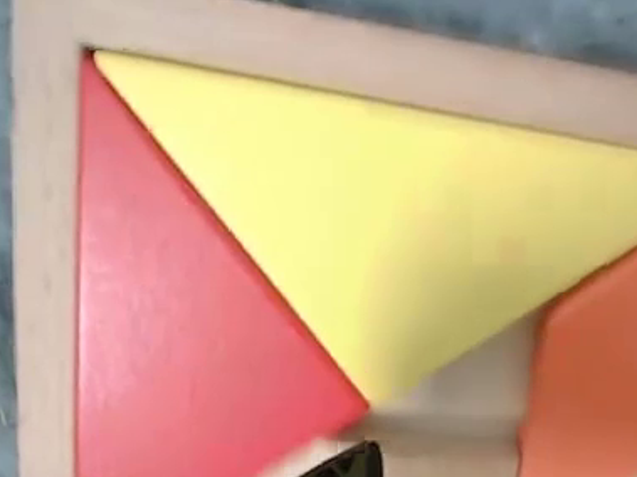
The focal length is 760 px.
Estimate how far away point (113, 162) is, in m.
0.120
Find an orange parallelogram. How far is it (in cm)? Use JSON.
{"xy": [612, 365], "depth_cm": 13.0}
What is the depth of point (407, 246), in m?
0.124
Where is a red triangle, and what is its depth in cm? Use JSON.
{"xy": [175, 336], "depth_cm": 13.1}
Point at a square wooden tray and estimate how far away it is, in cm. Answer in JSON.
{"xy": [46, 277], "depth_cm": 12.7}
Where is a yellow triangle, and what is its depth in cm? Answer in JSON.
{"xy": [400, 219], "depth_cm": 12.2}
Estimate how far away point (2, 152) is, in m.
0.132
